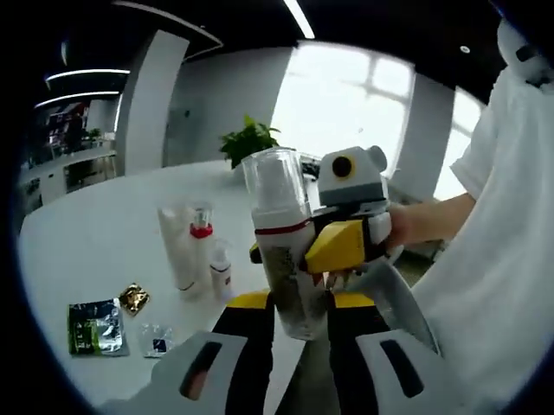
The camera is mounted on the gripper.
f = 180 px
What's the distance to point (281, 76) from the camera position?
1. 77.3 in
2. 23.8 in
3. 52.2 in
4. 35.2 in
1

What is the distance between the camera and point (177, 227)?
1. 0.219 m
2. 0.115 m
1

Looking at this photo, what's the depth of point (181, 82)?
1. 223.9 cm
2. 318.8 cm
1

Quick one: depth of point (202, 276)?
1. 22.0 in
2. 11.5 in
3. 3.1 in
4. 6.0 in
2

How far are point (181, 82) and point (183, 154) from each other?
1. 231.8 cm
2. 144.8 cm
2

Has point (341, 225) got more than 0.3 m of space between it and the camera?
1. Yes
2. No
2

